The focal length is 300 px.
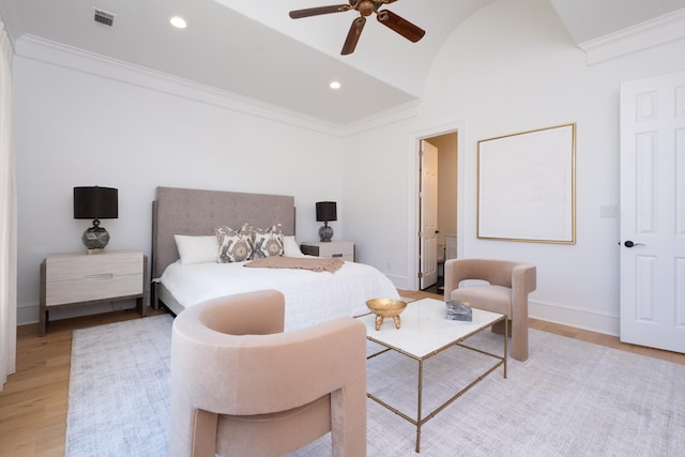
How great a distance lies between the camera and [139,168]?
3.52 m

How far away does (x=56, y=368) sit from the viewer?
2129 mm

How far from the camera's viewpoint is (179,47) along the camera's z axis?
3.06m

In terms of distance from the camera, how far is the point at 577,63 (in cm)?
304

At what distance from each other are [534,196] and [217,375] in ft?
11.7

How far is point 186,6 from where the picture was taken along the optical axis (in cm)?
248

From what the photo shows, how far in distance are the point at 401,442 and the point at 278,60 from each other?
3559 mm

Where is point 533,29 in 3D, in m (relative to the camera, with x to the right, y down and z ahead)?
(2.10, -2.19, 3.31)

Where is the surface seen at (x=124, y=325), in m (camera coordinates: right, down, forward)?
(-2.13, 0.95, 2.94)

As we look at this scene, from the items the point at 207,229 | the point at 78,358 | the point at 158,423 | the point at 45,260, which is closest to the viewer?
the point at 158,423

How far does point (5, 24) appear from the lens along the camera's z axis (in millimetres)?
2566

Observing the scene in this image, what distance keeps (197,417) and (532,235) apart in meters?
3.54

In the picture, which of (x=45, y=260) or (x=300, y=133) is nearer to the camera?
(x=45, y=260)

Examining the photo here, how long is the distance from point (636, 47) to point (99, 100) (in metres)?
5.32

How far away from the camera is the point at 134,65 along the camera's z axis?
11.2ft

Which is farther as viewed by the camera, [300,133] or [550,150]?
[300,133]

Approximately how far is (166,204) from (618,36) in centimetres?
491

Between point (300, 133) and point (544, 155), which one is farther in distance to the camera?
point (300, 133)

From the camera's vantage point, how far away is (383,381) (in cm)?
200

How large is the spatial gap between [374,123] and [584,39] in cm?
278

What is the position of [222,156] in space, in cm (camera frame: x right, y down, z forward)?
(-167, -99, 416)

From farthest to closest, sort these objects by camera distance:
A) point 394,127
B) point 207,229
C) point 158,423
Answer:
point 394,127 → point 207,229 → point 158,423

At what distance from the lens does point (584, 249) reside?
9.84 feet
